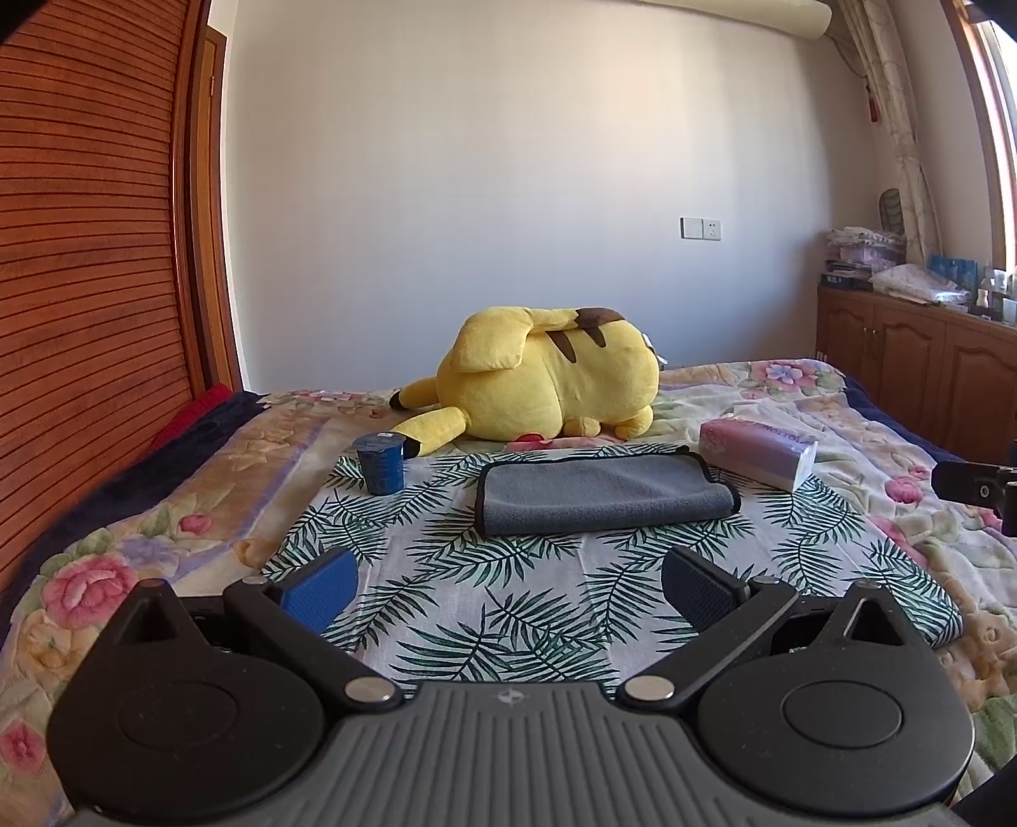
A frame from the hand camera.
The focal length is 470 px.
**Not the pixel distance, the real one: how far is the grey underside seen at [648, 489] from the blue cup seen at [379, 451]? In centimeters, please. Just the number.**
32.2

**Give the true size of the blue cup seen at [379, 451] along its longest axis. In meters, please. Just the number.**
0.078

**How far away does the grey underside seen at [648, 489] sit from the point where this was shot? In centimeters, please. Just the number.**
53.7

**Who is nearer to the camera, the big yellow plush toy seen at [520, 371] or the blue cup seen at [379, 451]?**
blue cup

